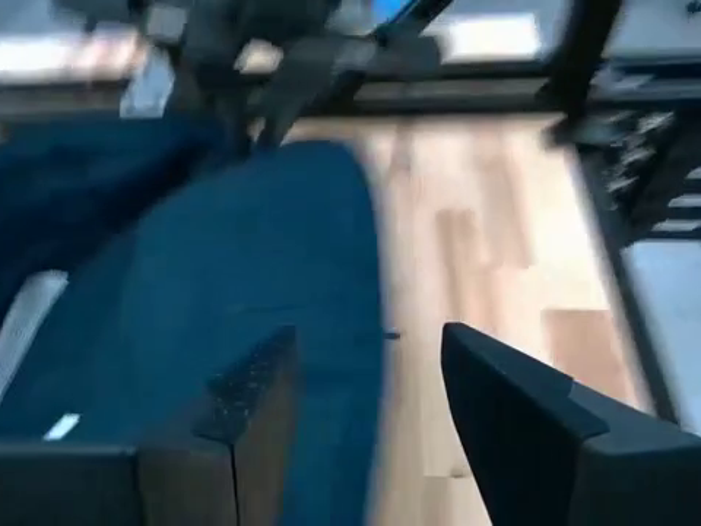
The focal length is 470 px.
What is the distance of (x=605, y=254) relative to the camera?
1.215ft

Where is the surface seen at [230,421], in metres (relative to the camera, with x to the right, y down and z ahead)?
(-0.016, 0.021, 0.061)

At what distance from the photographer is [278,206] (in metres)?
0.260

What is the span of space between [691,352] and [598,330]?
3.809 ft

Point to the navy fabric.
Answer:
[155,292]

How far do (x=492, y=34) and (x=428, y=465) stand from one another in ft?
1.534

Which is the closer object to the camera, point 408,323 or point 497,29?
point 408,323

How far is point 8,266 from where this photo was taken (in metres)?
0.317

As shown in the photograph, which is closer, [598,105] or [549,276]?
[549,276]

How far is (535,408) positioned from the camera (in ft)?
0.222

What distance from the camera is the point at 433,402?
313 millimetres

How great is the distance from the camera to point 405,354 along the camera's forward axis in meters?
0.333

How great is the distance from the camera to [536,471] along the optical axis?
68 mm

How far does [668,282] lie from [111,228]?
1489 millimetres

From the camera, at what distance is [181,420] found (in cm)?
6.2

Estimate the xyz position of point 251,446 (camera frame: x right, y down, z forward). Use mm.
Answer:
(-13, 24, 62)

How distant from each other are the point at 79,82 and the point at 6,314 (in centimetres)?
32.8

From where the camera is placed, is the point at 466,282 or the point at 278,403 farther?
the point at 466,282
